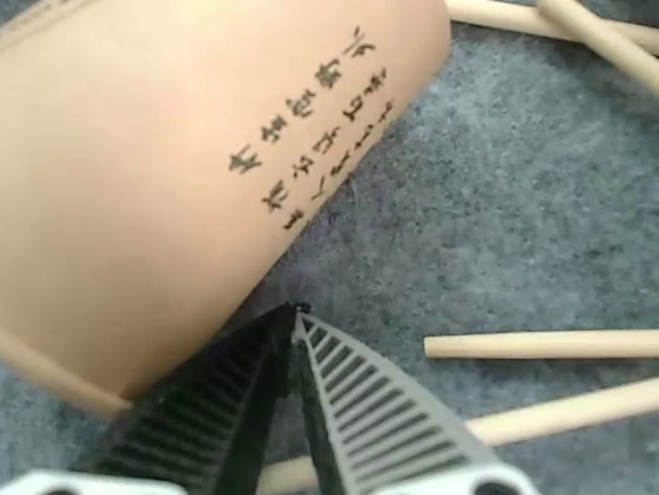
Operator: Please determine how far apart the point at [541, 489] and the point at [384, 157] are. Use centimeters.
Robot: roughly 8.3 cm
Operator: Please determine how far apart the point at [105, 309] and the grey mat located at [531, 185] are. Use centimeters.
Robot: roughly 9.8 cm
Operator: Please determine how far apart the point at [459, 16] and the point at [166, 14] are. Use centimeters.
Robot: roughly 8.1 cm
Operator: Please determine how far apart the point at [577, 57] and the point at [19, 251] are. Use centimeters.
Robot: roughly 12.4 cm
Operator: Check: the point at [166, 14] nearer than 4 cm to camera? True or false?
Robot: false
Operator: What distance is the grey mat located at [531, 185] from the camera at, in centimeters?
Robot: Estimated at 13.3 cm.
